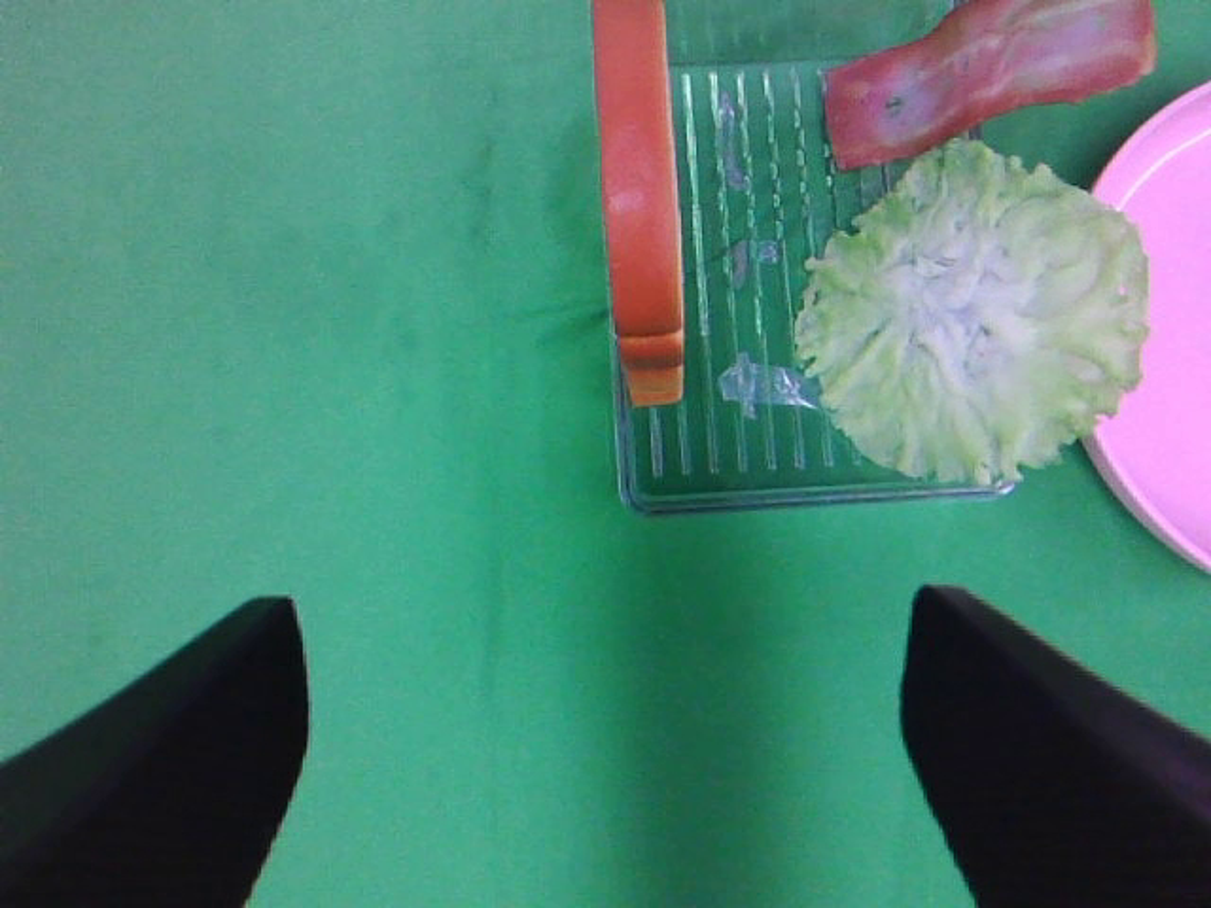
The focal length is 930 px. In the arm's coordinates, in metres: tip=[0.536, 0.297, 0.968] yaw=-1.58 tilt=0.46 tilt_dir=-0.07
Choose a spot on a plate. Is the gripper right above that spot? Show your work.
Plate: pixel (1149, 453)
Going straight down, the gripper lands at: (568, 555)
Offset right in the picture: about 0.218 m
Offset up in the picture: about 0.042 m
Picture right, in the arm's axes = (cos(yaw), sin(yaw)) = (cos(-1.58), sin(-1.58)) = (-0.009, -1.000)
Picture up, in the arm's axes = (-sin(yaw), cos(yaw)) = (1.000, -0.009)
Move = offset right * picture right + offset up * picture up = 0.218 * (-0.009, -1.000) + 0.042 * (1.000, -0.009) = (0.040, -0.218) m
Goal = tip + move = (0.536, 0.297) + (0.040, -0.218) = (0.576, 0.079) m
Length of the move = sqrt(0.040^2 + (-0.218)^2) = 0.222 m
Lined up (within 0.02 m)? 0.222 >= 0.02, so no
